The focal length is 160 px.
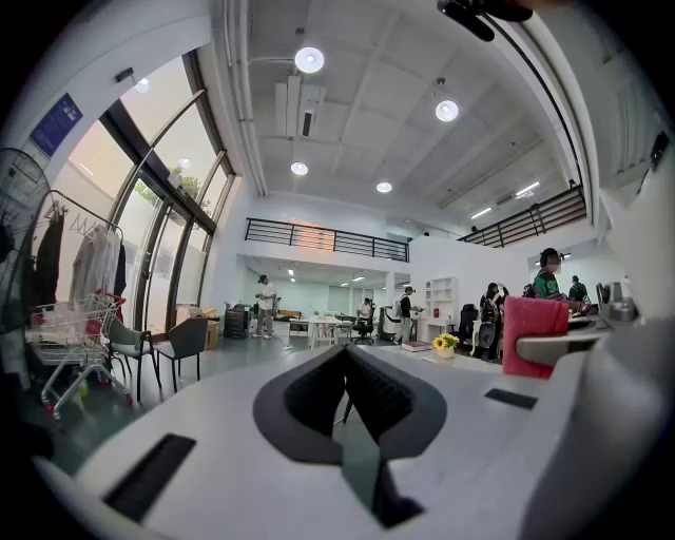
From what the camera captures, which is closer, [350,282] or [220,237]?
[220,237]

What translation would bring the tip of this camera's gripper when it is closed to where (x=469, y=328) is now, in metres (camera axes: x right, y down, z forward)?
(3.082, 1.425, 2.984)

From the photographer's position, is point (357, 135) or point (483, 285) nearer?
point (483, 285)

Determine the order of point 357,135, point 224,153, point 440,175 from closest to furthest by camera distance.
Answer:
point 224,153 → point 357,135 → point 440,175

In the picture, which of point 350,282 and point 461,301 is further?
point 350,282

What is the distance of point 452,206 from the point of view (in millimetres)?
5848

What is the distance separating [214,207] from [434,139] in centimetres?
643.5

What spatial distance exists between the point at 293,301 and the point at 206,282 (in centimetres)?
332.1

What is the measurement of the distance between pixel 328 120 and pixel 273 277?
560.8 centimetres

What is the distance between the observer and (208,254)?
327.5 cm

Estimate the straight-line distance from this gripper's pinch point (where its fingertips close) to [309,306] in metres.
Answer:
6.302

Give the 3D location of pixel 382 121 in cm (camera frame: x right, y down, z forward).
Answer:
(108.0, -391.0, 329.9)

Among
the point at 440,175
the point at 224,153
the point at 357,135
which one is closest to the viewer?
the point at 224,153

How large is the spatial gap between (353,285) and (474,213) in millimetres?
6267

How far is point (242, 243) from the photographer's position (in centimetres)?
450.4

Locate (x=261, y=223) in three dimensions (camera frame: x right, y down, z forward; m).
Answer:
(-2.669, -1.472, 4.818)

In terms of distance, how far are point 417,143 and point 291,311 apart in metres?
7.171

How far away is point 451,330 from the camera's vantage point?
350.2 centimetres

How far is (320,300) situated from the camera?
20.589ft

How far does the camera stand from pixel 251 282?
212.12 inches

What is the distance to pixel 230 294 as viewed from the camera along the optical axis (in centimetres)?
405.0

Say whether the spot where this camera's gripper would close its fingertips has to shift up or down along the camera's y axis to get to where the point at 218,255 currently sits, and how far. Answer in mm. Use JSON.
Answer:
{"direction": "up", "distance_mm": 347}

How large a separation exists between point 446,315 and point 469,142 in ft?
17.206

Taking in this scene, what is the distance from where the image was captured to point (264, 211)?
4943 millimetres

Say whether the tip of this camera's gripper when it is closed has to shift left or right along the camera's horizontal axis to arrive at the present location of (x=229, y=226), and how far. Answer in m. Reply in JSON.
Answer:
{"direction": "left", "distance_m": 3.047}

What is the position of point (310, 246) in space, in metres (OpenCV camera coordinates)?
(-1.025, -0.699, 5.119)

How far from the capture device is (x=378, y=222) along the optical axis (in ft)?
19.976
